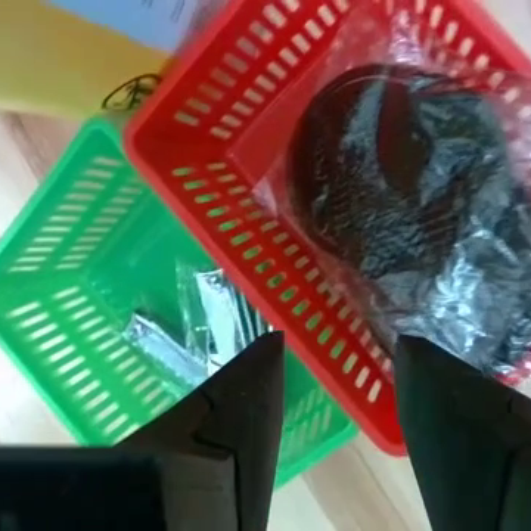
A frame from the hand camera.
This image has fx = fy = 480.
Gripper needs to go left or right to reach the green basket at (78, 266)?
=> Left
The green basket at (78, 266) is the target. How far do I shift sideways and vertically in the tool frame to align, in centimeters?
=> Left 12.4 centimeters, down 3.2 centimeters
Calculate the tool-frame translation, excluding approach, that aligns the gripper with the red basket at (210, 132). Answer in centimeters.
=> Left 4.6 centimeters, up 3.8 centimeters
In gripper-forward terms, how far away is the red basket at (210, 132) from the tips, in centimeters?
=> Approximately 11.3 centimeters
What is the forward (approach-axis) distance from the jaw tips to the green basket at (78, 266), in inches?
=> Approximately 5.5 inches
